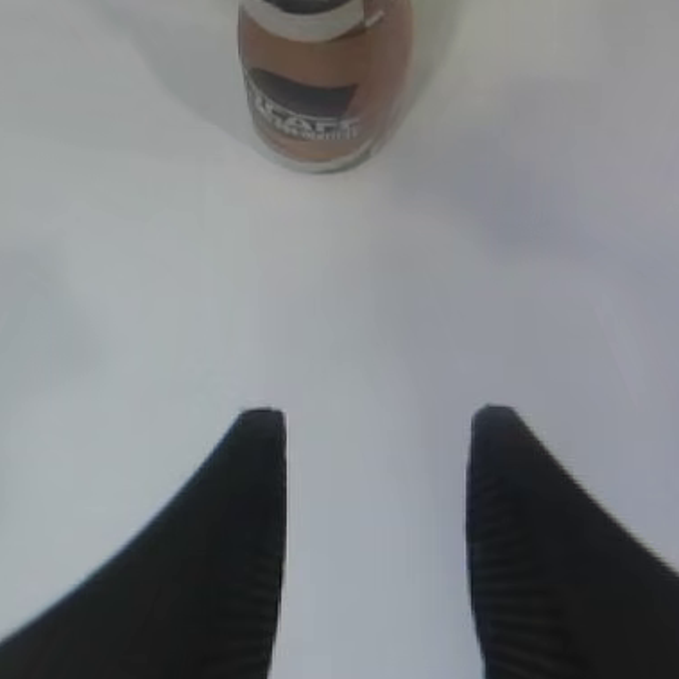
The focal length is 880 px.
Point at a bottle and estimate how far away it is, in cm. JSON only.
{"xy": [326, 9], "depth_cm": 23.7}
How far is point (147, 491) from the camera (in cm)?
32.2
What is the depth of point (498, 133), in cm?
35.9
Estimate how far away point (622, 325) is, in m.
0.344
